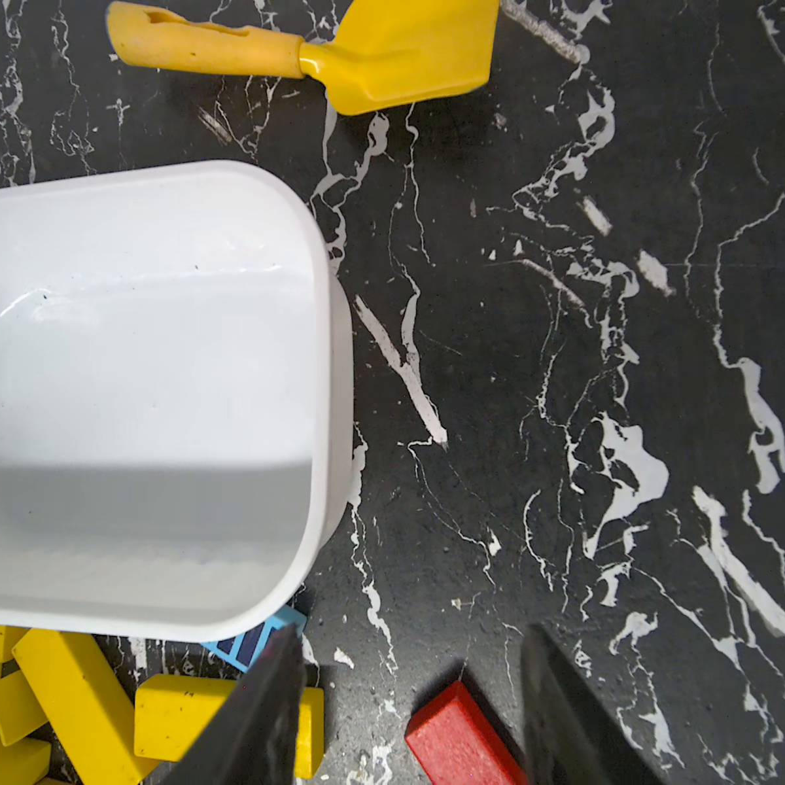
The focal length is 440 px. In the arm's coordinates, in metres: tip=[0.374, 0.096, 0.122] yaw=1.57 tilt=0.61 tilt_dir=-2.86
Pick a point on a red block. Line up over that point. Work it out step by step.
Red block: pixel (456, 740)
Going straight down, the gripper lands at: (460, 547)
Offset right in the picture ≈ -0.001 m
Offset up in the picture ≈ -0.069 m
Picture right, in the arm's axes = (cos(yaw), sin(yaw)) = (cos(1.57), sin(1.57)) = (0.001, 1.000)
Picture up, in the arm's axes = (-sin(yaw), cos(yaw)) = (-1.000, 0.001)
Move = offset right × picture right + offset up × picture up = -0.001 × (0.001, 1.000) + (-0.069) × (-1.000, 0.001) = (0.069, -0.001) m
Goal = tip + move = (0.374, 0.096) + (0.069, -0.001) = (0.443, 0.095) m
Length of the move = √(0.069² + (-0.001)²) = 0.069 m
Lined up before moving (within 0.02 m)? 0.069 ≥ 0.02, so no
